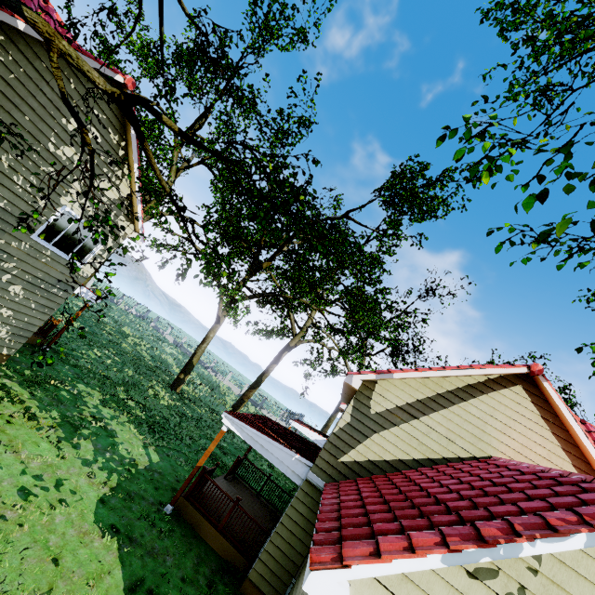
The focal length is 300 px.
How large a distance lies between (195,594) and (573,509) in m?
7.77

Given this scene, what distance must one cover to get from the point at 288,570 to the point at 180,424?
10730 millimetres

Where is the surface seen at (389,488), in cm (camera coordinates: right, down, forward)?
(208, 434, 675)

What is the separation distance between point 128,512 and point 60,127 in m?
10.7

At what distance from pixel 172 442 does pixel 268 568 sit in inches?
296

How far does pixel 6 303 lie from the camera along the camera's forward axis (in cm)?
948

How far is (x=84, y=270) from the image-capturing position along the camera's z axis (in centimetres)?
1110

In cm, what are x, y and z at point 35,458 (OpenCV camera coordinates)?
(-643, 396, 731)

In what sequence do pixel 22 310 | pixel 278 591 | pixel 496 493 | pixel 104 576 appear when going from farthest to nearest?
pixel 22 310, pixel 278 591, pixel 104 576, pixel 496 493

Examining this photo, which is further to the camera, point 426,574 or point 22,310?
point 22,310

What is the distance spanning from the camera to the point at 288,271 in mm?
35281

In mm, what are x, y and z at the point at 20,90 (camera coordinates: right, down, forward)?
(-6904, -5163, 7426)

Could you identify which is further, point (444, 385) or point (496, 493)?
point (444, 385)

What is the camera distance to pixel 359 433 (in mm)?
8938

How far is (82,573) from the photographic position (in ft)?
18.4

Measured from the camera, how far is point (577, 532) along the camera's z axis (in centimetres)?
352

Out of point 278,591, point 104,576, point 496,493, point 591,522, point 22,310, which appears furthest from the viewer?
point 22,310

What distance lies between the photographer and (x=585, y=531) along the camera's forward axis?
138 inches

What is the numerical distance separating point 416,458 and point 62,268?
1306 centimetres

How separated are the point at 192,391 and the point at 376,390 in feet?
67.5

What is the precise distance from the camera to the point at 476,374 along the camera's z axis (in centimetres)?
892

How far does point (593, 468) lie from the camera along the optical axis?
26.0 ft

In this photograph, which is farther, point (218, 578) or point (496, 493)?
point (218, 578)
